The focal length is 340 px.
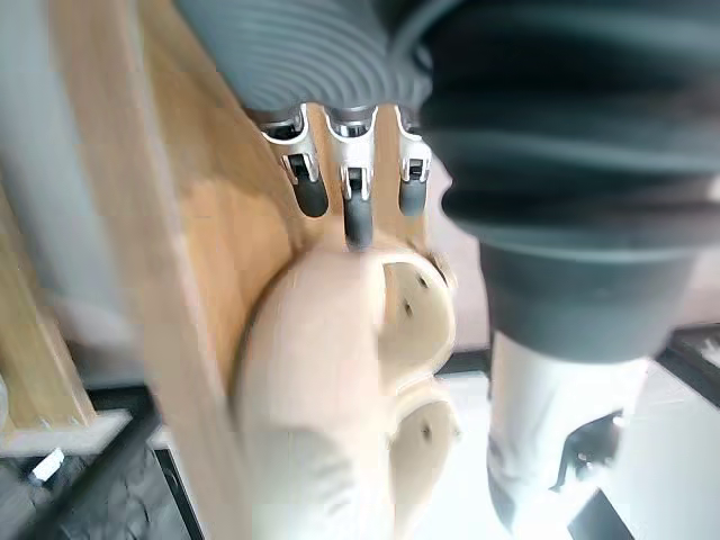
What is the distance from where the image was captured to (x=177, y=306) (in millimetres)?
67

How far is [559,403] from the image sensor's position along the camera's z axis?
6.6cm

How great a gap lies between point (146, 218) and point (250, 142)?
4.0 centimetres

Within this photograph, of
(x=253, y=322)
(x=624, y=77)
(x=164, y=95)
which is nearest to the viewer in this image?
(x=624, y=77)

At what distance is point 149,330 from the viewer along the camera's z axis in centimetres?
6.7

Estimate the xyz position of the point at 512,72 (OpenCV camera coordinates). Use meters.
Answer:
(0.017, -0.025, 0.041)

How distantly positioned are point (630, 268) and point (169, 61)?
0.279 feet

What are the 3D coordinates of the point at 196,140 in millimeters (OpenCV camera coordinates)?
(-37, -30, 73)

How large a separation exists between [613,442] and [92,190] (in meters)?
0.111

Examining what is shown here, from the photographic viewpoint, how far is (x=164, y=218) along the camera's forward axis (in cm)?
6.7

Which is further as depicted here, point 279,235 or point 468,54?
point 279,235

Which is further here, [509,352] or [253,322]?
[253,322]

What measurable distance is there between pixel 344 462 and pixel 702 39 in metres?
0.089

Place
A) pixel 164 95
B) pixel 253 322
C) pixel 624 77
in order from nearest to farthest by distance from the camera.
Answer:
1. pixel 624 77
2. pixel 164 95
3. pixel 253 322

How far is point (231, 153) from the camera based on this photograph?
0.084 m

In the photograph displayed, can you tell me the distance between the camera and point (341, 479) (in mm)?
75

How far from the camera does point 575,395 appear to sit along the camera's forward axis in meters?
0.064

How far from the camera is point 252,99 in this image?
62mm

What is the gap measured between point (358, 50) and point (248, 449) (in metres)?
0.079

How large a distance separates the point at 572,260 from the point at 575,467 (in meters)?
0.054

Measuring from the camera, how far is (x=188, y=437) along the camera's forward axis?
74 mm

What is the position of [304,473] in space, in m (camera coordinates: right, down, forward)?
(-0.014, 0.042, 0.073)

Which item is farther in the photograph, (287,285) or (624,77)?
(287,285)
